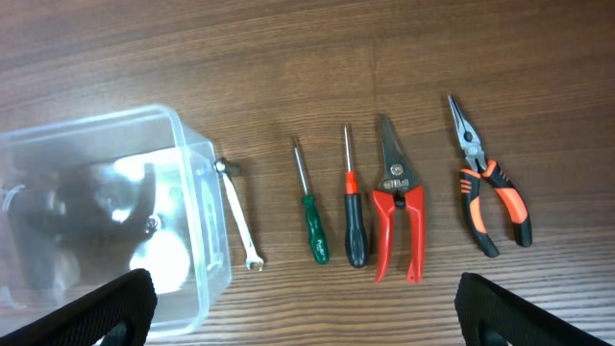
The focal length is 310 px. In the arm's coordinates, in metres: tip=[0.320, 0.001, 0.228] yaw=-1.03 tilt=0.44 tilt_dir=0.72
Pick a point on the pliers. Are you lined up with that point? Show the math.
Pliers: pixel (398, 192)
Where the gripper would land: (325, 204)
Gap right in the image ≈ 0.075 m
Gap up in the image ≈ 0.014 m
Image right, in the arm's axes = (cos(yaw), sin(yaw)) = (cos(-1.03), sin(-1.03)) = (0.515, -0.857)
Image up, in the arm's axes = (-sin(yaw), cos(yaw)) = (0.857, 0.515)
Move = gap right * image right + gap up * image up = 0.075 * (0.515, -0.857) + 0.014 * (0.857, 0.515) = (0.051, -0.057) m
Goal = tip + move = (0.320, 0.001) + (0.051, -0.057) = (0.371, -0.056) m
Distance to move = sqrt(0.051^2 + (-0.057)^2) = 0.076 m
Lined up (within 0.02 m)? 0.076 >= 0.02, so no
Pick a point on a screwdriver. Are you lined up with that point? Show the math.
Screwdriver: pixel (319, 246)
Where the gripper would land: (325, 204)
Gap right in the image ≈ -0.005 m
Gap up in the image ≈ -0.041 m
Image right, in the arm's axes = (cos(yaw), sin(yaw)) = (cos(-1.03), sin(-1.03)) = (0.515, -0.857)
Image up, in the arm's axes = (-sin(yaw), cos(yaw)) = (0.857, 0.515)
Move = gap right * image right + gap up * image up = -0.005 * (0.515, -0.857) + (-0.041) * (0.857, 0.515) = (-0.038, -0.017) m
Goal = tip + move = (0.320, 0.001) + (-0.038, -0.017) = (0.282, -0.016) m
Distance to move = sqrt((-0.038)^2 + (-0.017)^2) = 0.042 m
Lined up (within 0.02 m)? 0.042 >= 0.02, so no
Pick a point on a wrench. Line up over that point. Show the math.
Wrench: pixel (227, 169)
Where the gripper would land: (325, 204)
Gap right in the image ≈ -0.100 m
Gap up in the image ≈ 0.037 m
Image right, in the arm's axes = (cos(yaw), sin(yaw)) = (cos(-1.03), sin(-1.03)) = (0.515, -0.857)
Image up, in the arm's axes = (-sin(yaw), cos(yaw)) = (0.857, 0.515)
Move = gap right * image right + gap up * image up = -0.100 * (0.515, -0.857) + 0.037 * (0.857, 0.515) = (-0.020, 0.105) m
Goal = tip + move = (0.320, 0.001) + (-0.020, 0.105) = (0.300, 0.106) m
Distance to move = sqrt((-0.020)^2 + 0.105^2) = 0.107 m
Already lined up (within 0.02 m)? 0.107 >= 0.02, so no
